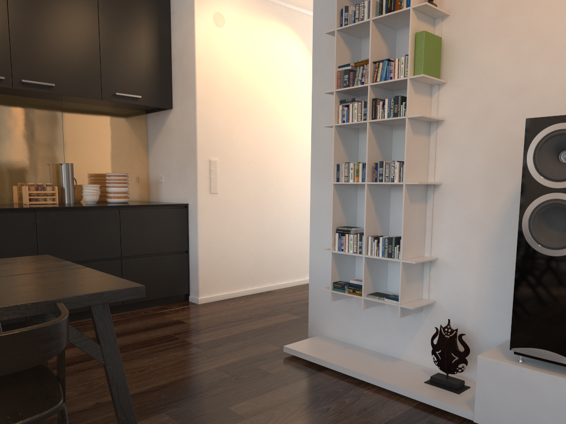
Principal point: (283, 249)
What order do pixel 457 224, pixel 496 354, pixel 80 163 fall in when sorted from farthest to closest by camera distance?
pixel 80 163
pixel 457 224
pixel 496 354

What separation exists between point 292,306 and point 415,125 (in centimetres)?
221

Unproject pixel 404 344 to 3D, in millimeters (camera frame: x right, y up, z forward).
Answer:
(699, -551, 2818)

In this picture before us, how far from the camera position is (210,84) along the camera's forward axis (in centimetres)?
421

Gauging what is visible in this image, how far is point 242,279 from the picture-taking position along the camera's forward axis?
15.3 feet

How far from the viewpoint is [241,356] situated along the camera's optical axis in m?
3.03

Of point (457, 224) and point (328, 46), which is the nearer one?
point (457, 224)

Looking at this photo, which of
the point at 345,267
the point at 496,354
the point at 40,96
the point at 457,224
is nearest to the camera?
the point at 496,354

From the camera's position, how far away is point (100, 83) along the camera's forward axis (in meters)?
3.93

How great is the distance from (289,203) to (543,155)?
10.6 ft

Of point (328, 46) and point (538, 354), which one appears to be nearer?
point (538, 354)

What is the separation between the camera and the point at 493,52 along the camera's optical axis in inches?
91.2

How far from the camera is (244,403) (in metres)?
2.38

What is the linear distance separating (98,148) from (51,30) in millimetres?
1078

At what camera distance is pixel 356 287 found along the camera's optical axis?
9.05 ft

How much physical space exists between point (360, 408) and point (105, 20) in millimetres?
3520

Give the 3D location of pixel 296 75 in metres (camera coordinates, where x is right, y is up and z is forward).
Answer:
(0.14, 1.73, 4.89)

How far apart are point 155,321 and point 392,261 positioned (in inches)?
77.0

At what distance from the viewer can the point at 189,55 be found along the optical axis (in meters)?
4.14

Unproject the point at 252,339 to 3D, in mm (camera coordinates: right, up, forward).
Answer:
(-212, -626, 3375)

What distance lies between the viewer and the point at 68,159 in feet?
14.0

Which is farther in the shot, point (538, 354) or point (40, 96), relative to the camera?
point (40, 96)

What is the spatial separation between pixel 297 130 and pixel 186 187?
4.46 feet
